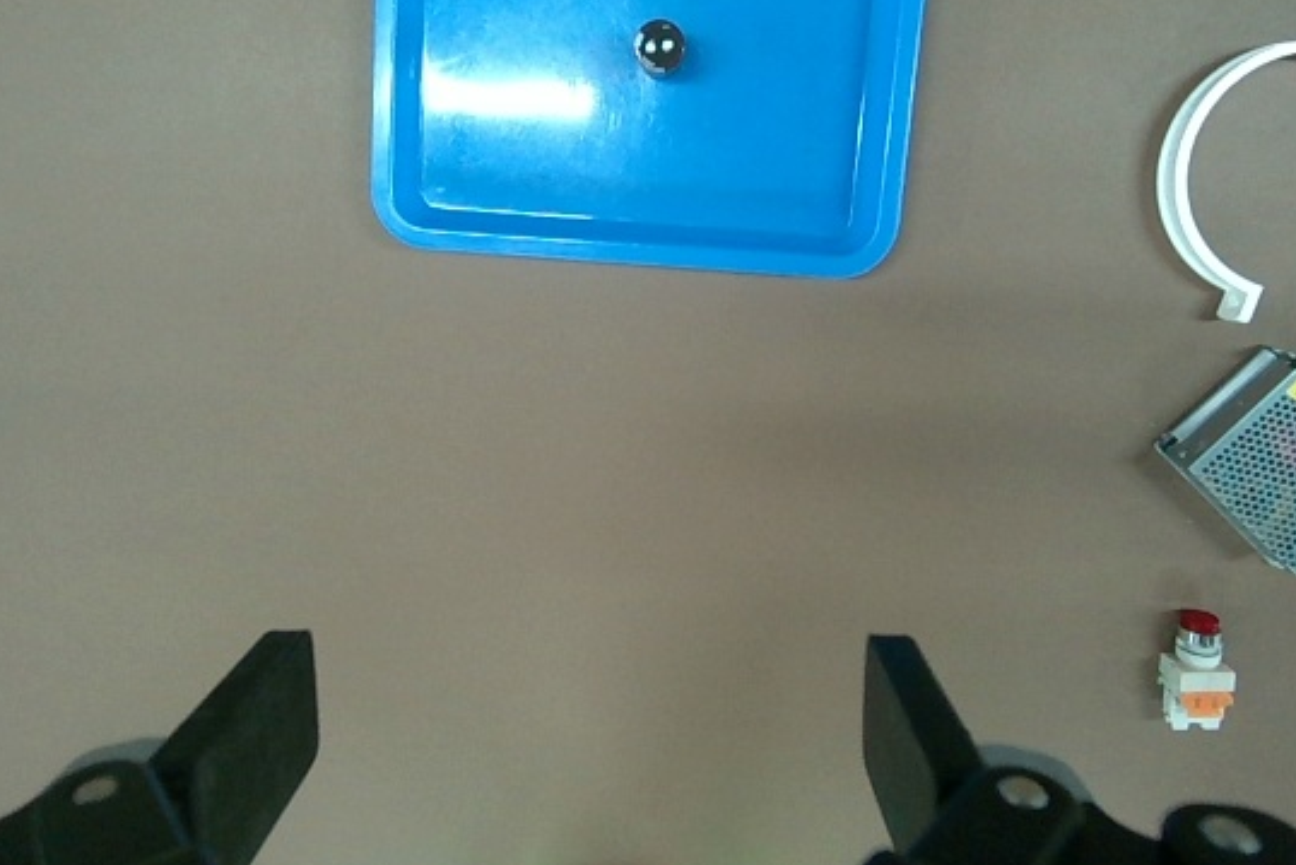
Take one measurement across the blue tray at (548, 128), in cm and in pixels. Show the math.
Physical size ≈ 33.4 cm
Edges: (377, 21), (915, 59)
Size in pixels = √((915 - 377)² + (59 - 21)²) = 539 px
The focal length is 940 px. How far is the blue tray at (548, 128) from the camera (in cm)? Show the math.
Depth = focal length × physical size / size in pixels = 940 × 33.4 / 539 = 58.2 cm
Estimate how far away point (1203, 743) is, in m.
0.676
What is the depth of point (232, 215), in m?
0.624
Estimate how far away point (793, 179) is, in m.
0.611
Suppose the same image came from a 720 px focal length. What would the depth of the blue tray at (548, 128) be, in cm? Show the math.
Depth = focal length × physical size / size in pixels = 720 × 33.4 / 539 = 44.6 cm
